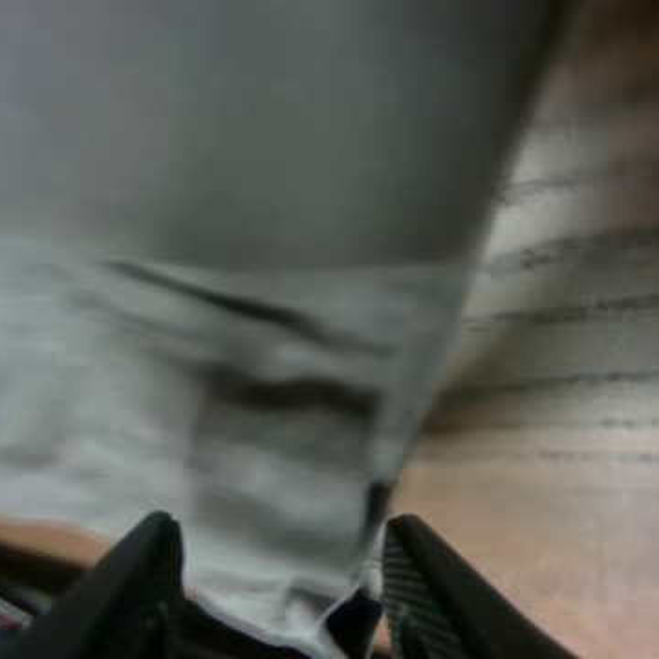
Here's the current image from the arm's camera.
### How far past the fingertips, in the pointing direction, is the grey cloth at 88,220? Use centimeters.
1.2 centimeters in the pointing direction.

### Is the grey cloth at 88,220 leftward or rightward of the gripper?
That's left.

